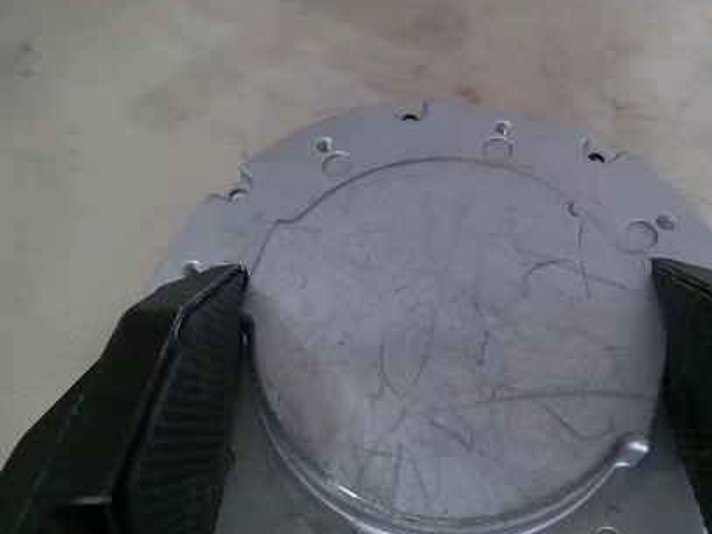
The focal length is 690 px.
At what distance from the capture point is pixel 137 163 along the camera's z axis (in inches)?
6.52

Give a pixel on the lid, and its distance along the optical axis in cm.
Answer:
[445, 338], 9.4 cm

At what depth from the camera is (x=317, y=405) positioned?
9.1cm

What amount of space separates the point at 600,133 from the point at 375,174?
0.07 metres

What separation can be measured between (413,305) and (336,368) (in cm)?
1.4

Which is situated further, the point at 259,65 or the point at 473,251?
the point at 259,65

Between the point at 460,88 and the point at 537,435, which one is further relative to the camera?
the point at 460,88

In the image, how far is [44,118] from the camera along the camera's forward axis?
0.17 m

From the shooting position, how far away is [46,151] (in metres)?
0.17

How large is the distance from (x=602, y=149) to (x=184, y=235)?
0.07m

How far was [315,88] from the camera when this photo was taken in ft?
0.57

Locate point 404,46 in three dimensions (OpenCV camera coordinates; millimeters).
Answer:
(13, -57, 176)

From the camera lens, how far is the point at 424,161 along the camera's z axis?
0.11m

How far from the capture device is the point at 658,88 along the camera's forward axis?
16.2 centimetres

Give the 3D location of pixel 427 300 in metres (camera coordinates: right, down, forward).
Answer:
(0.010, 0.005, 0.097)

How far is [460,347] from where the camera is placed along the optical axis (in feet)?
0.31

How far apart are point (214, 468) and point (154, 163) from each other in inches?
3.94
